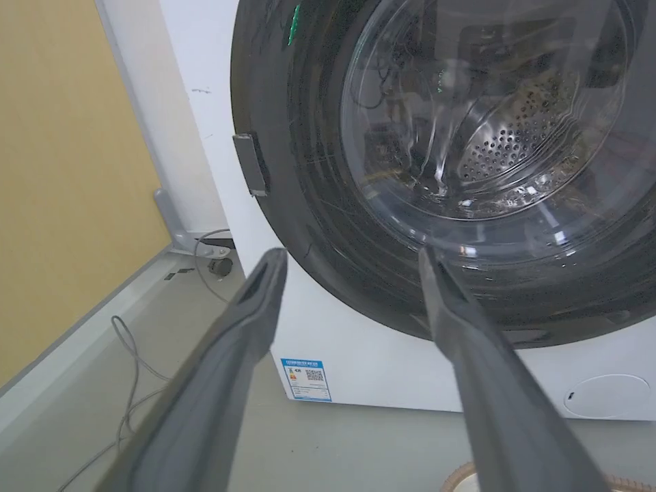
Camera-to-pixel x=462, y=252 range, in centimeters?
approximately 37.9 centimetres

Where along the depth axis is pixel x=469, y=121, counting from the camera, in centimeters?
approximately 32.4 centimetres

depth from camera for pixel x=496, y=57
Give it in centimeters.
approximately 28.4 centimetres

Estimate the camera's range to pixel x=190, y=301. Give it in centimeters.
approximately 95.7 centimetres

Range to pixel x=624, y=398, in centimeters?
approximately 43.1 centimetres

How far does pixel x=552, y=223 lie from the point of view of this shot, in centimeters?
approximately 34.4 centimetres

